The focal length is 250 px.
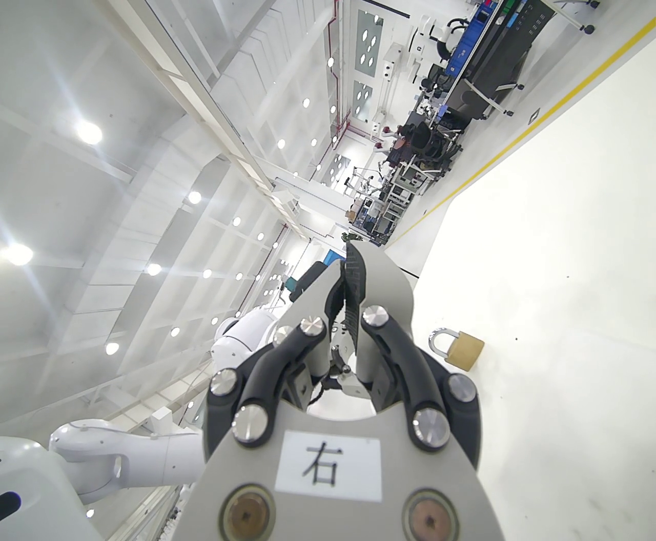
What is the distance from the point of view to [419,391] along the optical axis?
0.071 m

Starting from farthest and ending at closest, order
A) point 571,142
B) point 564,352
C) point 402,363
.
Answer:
1. point 571,142
2. point 564,352
3. point 402,363

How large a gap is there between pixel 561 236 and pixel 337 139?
7911mm

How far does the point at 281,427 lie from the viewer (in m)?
0.066

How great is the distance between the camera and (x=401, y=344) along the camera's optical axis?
0.277 ft

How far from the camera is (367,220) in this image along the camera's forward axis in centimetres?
615.5

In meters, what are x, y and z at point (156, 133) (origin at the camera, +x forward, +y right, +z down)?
(3.486, -2.541, -1.767)

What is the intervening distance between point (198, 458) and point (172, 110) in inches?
178.60

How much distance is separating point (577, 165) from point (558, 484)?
339 millimetres

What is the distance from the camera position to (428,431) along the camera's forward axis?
6.2 centimetres

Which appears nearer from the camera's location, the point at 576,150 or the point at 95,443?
the point at 576,150

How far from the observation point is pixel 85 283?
3171 mm

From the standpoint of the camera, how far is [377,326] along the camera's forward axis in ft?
0.300

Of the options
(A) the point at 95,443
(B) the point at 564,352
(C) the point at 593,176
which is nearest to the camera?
(B) the point at 564,352

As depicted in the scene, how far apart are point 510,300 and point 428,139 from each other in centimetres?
518.3

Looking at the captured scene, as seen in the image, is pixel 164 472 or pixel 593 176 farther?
pixel 164 472

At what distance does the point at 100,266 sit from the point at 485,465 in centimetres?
440.7

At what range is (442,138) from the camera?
4636mm

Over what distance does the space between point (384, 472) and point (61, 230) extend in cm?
428.2

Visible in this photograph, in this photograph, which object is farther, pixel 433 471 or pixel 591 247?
pixel 591 247

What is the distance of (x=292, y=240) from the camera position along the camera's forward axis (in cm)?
752.2

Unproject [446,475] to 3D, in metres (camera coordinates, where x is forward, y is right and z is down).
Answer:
(0.056, 0.029, 0.055)

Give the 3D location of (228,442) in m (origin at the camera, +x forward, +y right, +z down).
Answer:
(0.062, -0.027, 0.051)
